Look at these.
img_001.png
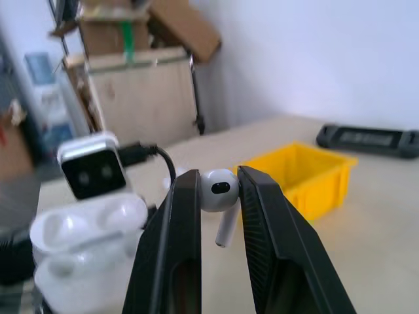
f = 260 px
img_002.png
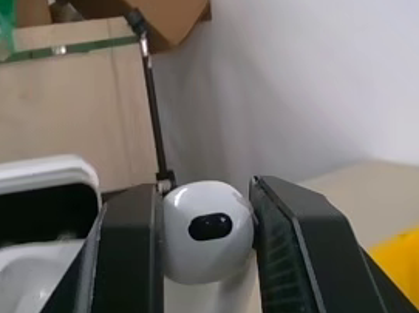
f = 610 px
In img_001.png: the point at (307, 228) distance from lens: 65 millimeters
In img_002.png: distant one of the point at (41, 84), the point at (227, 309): The point at (41, 84)
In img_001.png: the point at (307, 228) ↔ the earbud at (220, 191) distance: 37 millimeters
